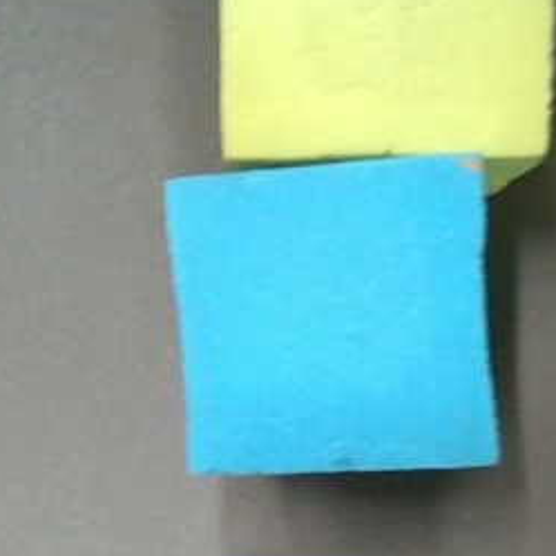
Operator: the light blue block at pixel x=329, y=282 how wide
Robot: Best guess: 5.9 cm.
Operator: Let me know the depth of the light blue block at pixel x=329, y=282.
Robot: Close to 16.6 cm.
